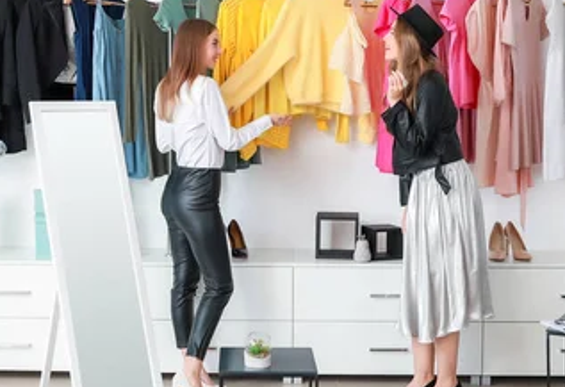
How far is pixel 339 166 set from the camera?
17.3ft

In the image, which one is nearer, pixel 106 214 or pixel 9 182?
pixel 106 214

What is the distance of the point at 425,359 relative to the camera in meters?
4.46

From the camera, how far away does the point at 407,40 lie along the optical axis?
4.19 metres

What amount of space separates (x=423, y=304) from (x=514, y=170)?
1.06 m

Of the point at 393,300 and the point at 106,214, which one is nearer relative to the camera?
the point at 106,214

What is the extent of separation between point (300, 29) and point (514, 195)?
4.60 ft

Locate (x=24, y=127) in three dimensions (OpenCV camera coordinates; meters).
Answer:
(-1.34, -0.34, 5.06)

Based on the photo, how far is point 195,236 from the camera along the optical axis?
4341 mm

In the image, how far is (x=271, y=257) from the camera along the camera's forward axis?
4.96 metres

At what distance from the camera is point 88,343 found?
3382 millimetres

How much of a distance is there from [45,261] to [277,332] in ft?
3.92

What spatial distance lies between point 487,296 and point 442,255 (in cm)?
30

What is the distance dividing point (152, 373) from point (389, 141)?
1.97m

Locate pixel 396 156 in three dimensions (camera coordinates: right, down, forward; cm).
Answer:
(50, -16, 433)

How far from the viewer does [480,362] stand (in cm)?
486

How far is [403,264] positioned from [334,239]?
75 centimetres

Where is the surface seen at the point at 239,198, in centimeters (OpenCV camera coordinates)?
(-23, 3, 527)

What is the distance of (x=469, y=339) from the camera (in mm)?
4860

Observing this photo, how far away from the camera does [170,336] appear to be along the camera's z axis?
4.84 m

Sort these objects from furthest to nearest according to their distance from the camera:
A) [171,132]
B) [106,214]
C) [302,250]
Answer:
[302,250]
[171,132]
[106,214]

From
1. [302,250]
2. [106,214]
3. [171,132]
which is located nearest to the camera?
[106,214]

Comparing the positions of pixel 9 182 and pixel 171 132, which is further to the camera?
pixel 9 182
